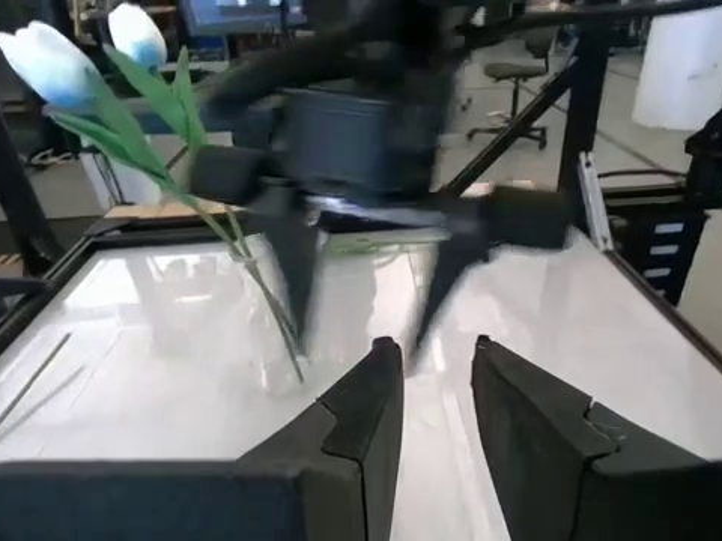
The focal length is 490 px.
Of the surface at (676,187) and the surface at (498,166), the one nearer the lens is the surface at (676,187).
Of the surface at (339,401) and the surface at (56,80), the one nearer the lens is the surface at (339,401).
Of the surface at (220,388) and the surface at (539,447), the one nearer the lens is the surface at (539,447).
